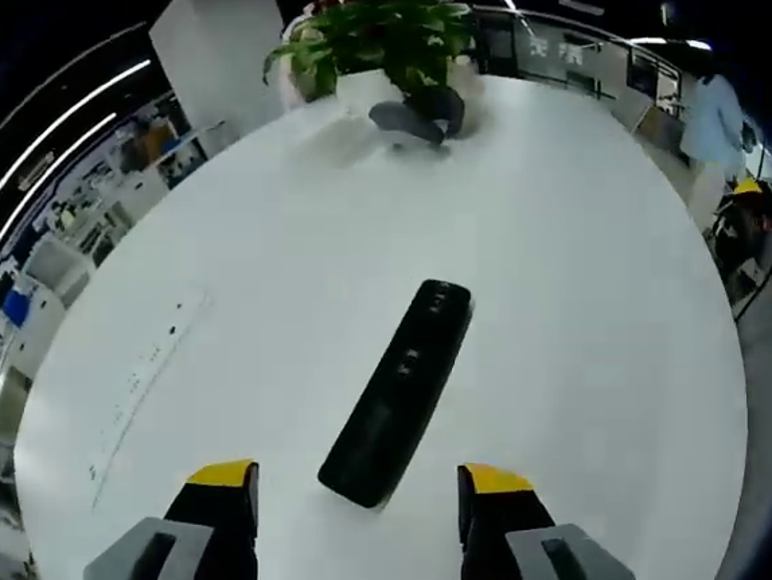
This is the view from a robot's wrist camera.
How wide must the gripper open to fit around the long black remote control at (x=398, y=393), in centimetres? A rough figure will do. Probably around 4 cm.
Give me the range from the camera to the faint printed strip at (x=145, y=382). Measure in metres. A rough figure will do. The depth is 0.23 m.
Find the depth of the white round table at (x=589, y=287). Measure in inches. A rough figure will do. The depth is 7 in.
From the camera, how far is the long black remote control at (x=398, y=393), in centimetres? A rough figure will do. 16 cm from the camera.
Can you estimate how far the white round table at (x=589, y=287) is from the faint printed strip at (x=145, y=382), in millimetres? roughly 426 mm
